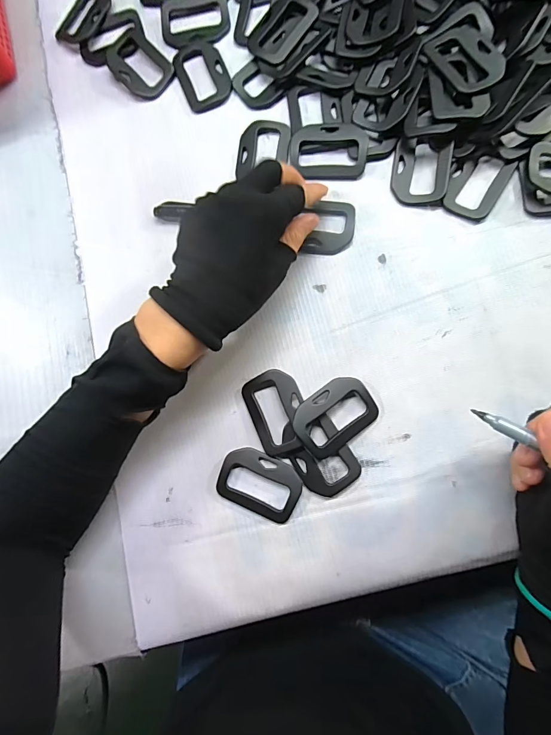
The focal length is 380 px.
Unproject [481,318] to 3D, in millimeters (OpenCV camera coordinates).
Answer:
(151, -36, 278)

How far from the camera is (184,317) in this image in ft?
0.75

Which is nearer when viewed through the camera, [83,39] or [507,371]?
[507,371]

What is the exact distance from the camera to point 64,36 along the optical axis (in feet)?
1.17

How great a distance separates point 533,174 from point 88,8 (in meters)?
0.41

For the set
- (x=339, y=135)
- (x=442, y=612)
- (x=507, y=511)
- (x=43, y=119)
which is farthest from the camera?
(x=442, y=612)

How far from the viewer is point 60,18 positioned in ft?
1.17

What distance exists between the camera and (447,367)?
10.95 inches

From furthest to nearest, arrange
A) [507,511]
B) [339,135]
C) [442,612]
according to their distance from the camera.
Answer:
[442,612]
[339,135]
[507,511]

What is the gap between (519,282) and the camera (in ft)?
0.91

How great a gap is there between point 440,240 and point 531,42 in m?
0.16

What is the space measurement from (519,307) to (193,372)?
0.813 ft

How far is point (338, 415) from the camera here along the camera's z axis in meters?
0.28

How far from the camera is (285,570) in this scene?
274 mm

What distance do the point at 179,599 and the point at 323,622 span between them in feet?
0.54

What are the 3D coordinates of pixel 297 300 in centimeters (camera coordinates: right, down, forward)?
(1.7, -5.3, 29.8)

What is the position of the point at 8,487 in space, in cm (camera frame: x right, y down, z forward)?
(-16.5, 7.4, 23.4)

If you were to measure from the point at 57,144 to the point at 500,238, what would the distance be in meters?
0.38

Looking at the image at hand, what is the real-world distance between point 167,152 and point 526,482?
371 mm

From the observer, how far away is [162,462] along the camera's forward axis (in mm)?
295

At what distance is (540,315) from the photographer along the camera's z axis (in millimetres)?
272

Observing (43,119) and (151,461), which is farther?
(43,119)
